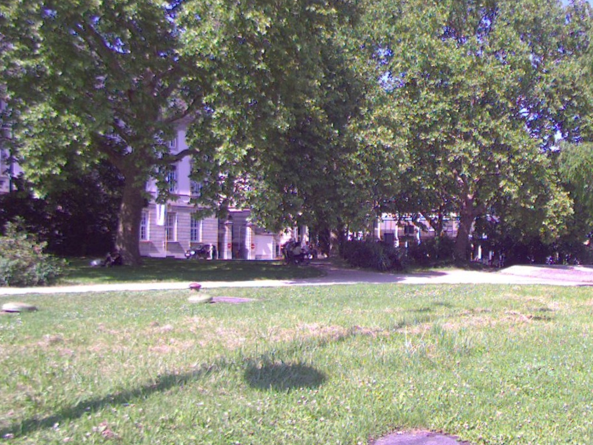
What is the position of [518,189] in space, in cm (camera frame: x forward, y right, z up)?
(3586, 1275, 189)

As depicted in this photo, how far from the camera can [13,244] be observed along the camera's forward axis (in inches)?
859

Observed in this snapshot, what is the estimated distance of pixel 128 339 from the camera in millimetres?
6358

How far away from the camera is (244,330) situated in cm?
715

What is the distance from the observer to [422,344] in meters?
6.61

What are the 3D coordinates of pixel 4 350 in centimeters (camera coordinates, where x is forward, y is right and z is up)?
(589, -246, -106)

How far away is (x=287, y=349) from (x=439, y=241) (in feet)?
135

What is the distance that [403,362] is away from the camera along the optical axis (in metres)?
5.87

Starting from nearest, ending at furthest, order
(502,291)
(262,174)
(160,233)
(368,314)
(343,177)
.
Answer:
(368,314) < (502,291) < (262,174) < (343,177) < (160,233)

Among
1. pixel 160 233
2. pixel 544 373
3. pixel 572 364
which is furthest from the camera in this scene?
pixel 160 233

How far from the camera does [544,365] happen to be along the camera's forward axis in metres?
5.86

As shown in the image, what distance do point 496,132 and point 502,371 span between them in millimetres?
31512

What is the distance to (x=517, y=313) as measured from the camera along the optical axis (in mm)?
9792

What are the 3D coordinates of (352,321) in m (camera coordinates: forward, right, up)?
(8.17, 0.72, -1.20)

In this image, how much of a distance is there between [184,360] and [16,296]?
922 cm

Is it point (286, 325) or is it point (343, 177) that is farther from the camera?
point (343, 177)

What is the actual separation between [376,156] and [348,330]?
2176 cm

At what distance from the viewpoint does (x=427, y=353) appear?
6315 mm

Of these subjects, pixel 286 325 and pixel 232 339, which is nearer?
pixel 232 339

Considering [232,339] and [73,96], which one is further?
[73,96]

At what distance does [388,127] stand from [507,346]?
22.9m

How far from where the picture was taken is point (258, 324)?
726cm

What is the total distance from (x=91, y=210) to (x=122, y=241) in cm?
827
